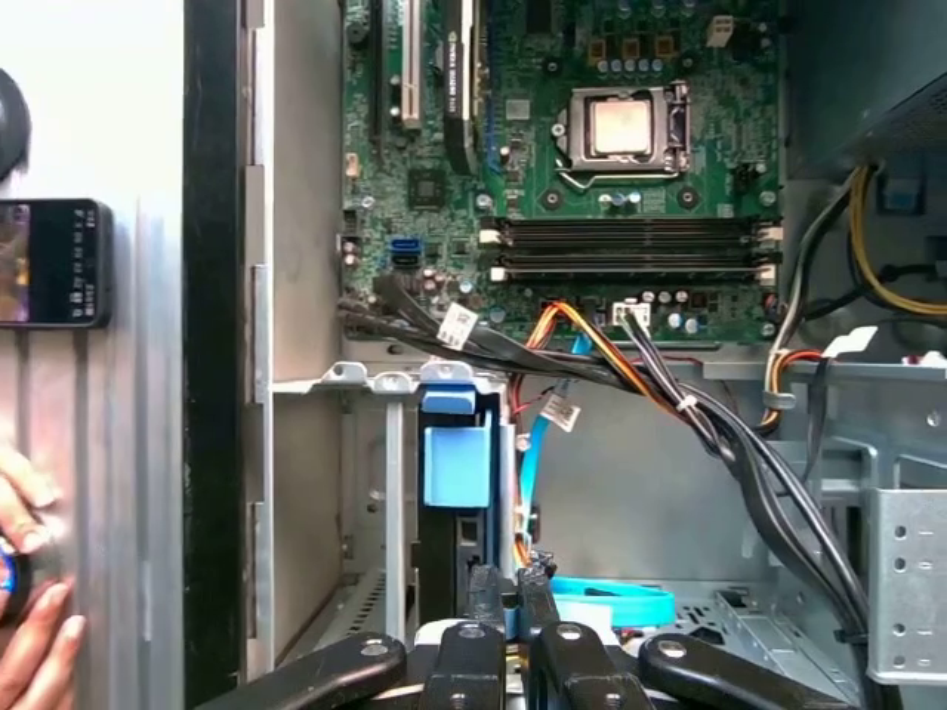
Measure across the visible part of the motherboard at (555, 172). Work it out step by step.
Physical span ≈ 24.2 cm
Opposite edges: (344, 172), (779, 172)
Span in pixels = 779 − 344 = 435 px
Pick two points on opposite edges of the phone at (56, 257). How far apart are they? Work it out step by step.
Physical span ≈ 7.8 cm
Opposite edges: (56, 198), (56, 327)
Span in pixels = 327 − 198 = 129 px
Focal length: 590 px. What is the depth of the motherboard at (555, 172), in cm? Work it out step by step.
Distance from the camera = focal length × physical span / span in pixels = 590 × 24.2 / 435 = 32.8 cm
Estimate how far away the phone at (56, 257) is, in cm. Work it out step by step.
Distance from the camera = focal length × physical span / span in pixels = 590 × 7.8 / 129 = 35.7 cm
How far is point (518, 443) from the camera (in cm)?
27.1
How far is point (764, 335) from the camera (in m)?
0.320
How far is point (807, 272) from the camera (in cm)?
31.5
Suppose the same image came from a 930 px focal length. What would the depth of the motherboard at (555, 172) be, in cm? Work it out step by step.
Distance from the camera = focal length × physical span / span in pixels = 930 × 24.2 / 435 = 51.7 cm
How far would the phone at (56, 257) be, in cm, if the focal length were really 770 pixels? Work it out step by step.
Distance from the camera = focal length × physical span / span in pixels = 770 × 7.8 / 129 = 46.6 cm
